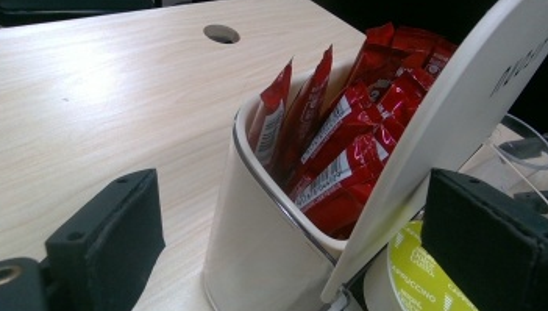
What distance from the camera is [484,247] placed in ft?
0.229

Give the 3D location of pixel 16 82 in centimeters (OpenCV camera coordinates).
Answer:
(-23.4, -6.7, 29.6)

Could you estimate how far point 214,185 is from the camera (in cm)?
28.0

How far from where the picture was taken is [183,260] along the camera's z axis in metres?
0.229

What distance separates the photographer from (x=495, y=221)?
6.7 centimetres

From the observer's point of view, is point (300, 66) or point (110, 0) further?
point (110, 0)

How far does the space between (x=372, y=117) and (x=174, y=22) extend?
389 millimetres

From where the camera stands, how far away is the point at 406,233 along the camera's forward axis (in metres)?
0.143

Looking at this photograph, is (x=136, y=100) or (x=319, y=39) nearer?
(x=136, y=100)

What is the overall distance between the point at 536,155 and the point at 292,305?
27.2 cm

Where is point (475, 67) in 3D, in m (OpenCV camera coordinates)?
(0.037, -0.016, 0.065)

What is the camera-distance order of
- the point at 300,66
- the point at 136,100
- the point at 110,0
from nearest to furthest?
1. the point at 136,100
2. the point at 300,66
3. the point at 110,0

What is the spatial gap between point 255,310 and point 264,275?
33mm

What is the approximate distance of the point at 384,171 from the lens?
0.225 ft

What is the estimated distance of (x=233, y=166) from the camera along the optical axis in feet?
0.441

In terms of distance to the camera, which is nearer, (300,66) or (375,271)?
(375,271)

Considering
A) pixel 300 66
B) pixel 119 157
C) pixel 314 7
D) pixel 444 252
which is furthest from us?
pixel 314 7

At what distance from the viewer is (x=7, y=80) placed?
0.965 ft

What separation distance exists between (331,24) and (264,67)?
8.50 inches

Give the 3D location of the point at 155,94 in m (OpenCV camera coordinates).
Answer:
(-0.120, -0.061, 0.337)

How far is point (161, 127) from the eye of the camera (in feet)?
1.010

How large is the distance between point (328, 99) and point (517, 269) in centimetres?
12.8

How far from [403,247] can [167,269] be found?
0.505ft
